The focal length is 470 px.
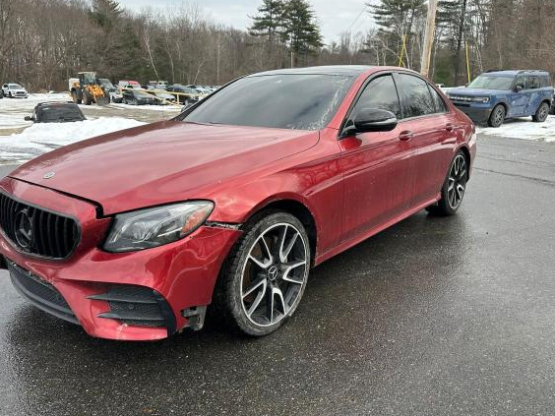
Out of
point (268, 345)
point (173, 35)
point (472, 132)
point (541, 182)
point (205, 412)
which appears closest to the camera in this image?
point (205, 412)

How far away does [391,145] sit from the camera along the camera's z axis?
12.6 feet

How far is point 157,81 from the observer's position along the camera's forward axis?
237ft

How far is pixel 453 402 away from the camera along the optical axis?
2.30 metres

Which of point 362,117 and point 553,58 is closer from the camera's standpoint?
point 362,117

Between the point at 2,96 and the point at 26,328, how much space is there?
57390mm

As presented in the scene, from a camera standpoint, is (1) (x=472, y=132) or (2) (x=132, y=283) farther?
(1) (x=472, y=132)

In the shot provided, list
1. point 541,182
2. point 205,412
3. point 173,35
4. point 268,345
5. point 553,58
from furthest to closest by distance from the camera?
point 173,35 > point 553,58 > point 541,182 > point 268,345 > point 205,412

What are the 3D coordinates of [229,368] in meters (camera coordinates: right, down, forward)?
(-0.26, 0.88, 2.56)

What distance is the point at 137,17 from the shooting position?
76.9 metres

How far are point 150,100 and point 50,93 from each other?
2625cm

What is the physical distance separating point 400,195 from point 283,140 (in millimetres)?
1525

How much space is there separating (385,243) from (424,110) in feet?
4.54

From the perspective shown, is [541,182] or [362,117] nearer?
[362,117]

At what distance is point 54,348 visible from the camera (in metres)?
2.72

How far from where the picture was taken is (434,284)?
3.69 metres

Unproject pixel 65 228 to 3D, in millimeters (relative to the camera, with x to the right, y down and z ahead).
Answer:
(-1077, 105, 2373)

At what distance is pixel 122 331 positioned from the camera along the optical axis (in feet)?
7.55

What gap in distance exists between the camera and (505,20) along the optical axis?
4684 cm

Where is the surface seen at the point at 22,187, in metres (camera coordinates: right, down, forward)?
(-1.49, -0.12, 2.73)

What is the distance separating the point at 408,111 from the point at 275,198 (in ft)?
7.26

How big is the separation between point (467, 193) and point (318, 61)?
68.8m

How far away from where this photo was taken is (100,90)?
37523mm
